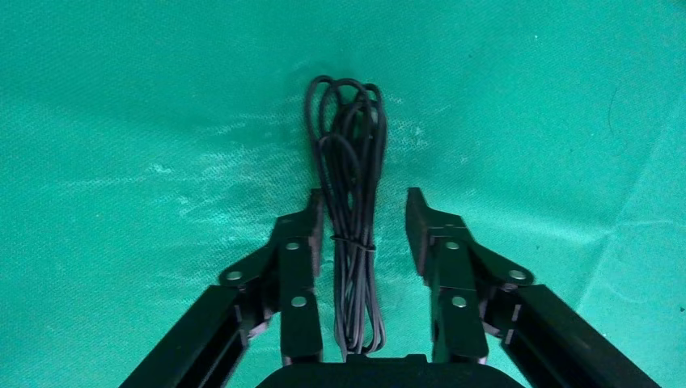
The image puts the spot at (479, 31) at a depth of 13.5 centimetres.
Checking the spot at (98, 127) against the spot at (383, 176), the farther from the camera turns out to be the spot at (383, 176).
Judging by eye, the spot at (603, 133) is 16.2 centimetres from the camera.
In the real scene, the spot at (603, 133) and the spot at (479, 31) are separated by 8.1 centimetres, point to point.
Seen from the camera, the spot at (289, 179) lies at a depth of 14.4 centimetres.
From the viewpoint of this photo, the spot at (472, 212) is 16.2 centimetres away.
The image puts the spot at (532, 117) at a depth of 15.2 centimetres.
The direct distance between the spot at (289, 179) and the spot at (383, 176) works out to 3.9 centimetres.
